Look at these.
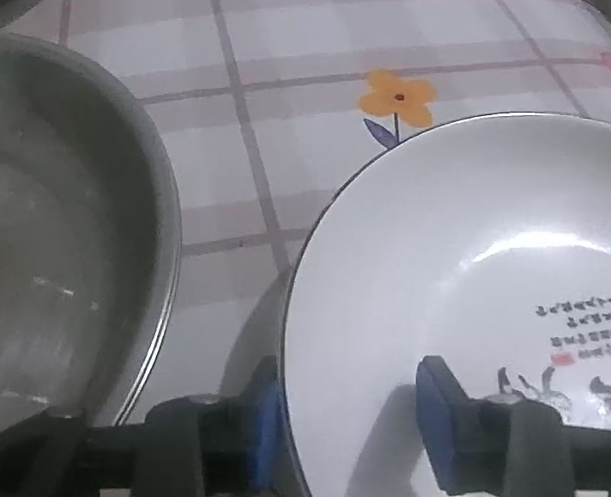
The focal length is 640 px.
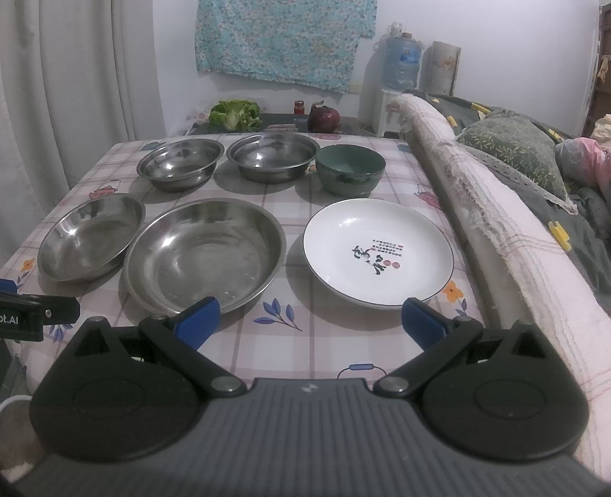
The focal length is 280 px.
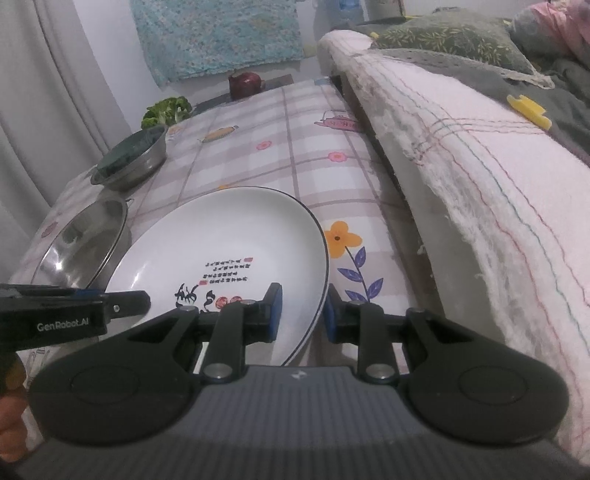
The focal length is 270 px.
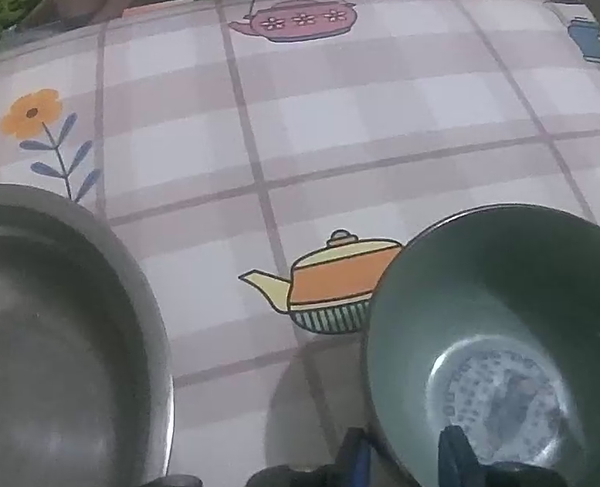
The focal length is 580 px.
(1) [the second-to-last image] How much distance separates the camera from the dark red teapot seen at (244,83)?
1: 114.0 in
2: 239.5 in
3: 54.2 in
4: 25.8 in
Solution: 4: 25.8 in
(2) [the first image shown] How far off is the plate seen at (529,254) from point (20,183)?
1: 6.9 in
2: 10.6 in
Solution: 1: 6.9 in
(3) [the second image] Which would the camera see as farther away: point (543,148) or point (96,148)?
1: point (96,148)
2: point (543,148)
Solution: 1: point (96,148)
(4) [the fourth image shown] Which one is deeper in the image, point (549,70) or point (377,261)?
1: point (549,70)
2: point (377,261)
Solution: 1: point (549,70)
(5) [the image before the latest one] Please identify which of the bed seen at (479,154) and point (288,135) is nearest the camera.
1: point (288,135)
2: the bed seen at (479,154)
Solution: 2: the bed seen at (479,154)
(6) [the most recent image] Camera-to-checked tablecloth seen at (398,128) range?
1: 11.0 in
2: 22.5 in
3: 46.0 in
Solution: 1: 11.0 in
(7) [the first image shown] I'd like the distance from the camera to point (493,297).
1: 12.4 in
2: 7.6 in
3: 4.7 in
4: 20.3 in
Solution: 2: 7.6 in
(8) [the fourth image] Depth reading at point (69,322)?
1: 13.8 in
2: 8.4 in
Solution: 2: 8.4 in
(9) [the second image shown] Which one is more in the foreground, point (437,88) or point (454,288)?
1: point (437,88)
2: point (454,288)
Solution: 2: point (454,288)
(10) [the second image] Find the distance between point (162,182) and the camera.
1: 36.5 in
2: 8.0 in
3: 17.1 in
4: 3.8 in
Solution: 3: 17.1 in
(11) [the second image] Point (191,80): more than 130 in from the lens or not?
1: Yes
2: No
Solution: 2: No
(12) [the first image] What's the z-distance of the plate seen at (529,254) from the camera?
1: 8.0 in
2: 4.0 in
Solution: 1: 8.0 in
